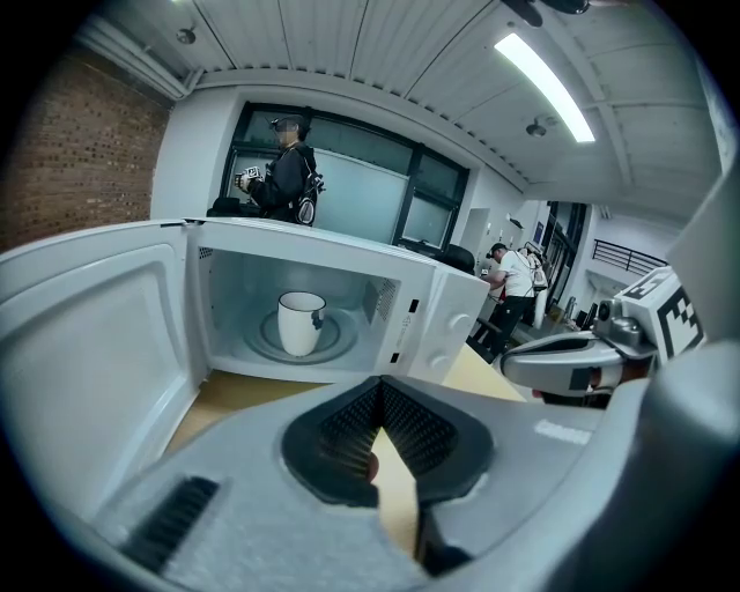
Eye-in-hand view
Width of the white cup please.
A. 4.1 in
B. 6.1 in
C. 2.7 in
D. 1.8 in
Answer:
C
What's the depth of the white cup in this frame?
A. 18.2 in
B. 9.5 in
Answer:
B
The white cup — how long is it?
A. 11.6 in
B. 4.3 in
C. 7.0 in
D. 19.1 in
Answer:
B
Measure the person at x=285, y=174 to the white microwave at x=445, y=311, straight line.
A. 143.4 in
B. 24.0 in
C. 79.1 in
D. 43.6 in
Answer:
D
